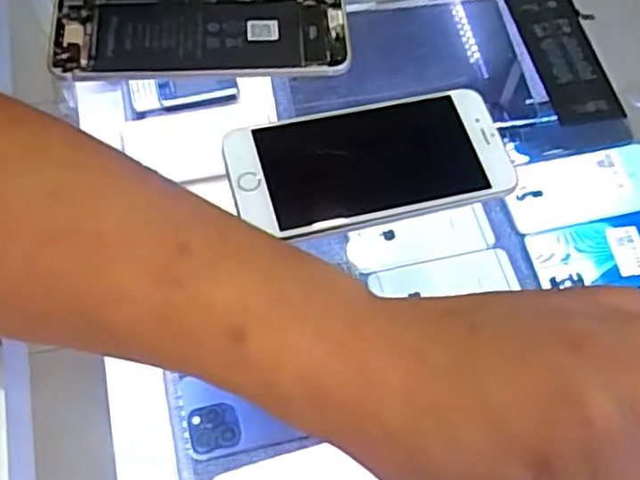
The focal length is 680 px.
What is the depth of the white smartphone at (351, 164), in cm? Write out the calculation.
Edges: (232, 193), (503, 143)
Actual span across the view: about 13.3 cm
Span in pixels = sqrt((503 - 232)^2 + (193 - 143)^2) = 276 px
Distance from the camera = focal length * actual span / span in pixels = 680 * 13.3 / 276 = 32.8 cm
